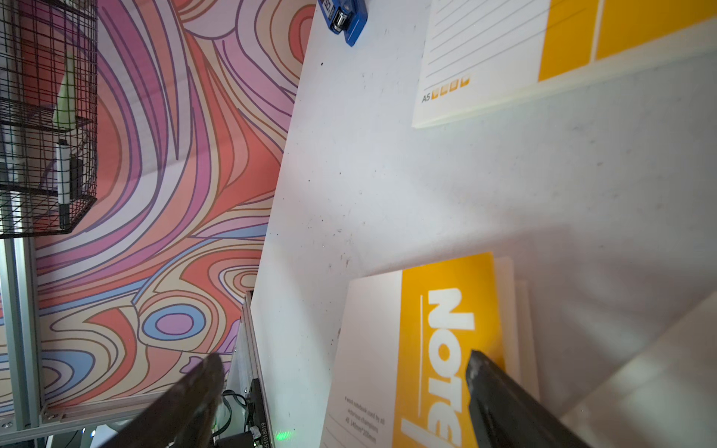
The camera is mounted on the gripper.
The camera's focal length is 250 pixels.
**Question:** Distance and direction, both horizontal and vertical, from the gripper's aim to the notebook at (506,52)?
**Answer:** 82 millimeters right, 104 millimeters up.

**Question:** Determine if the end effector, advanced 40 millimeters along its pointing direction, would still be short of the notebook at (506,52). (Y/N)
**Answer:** Y.

